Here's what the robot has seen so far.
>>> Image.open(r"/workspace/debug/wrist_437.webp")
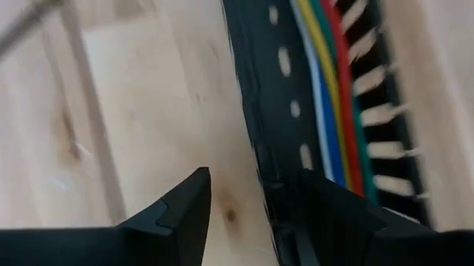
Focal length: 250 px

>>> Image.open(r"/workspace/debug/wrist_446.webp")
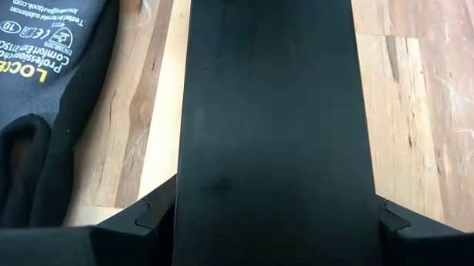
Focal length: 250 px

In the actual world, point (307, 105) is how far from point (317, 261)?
4.3 cm
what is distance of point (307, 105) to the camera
7.7 cm
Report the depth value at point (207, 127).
7.4 cm
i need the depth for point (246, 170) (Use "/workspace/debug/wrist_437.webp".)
12.8 cm
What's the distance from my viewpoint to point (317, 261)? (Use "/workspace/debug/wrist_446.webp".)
6.3 cm
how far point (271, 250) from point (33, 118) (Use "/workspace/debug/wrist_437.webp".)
14.2 cm
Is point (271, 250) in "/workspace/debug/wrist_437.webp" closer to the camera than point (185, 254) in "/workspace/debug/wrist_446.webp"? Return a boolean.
false
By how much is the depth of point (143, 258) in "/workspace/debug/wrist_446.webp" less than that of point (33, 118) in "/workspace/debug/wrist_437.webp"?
8.0 cm
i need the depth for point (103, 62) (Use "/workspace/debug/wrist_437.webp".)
13.3 cm
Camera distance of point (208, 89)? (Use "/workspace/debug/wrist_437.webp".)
13.1 cm
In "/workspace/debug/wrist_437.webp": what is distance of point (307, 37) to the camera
12.6 cm
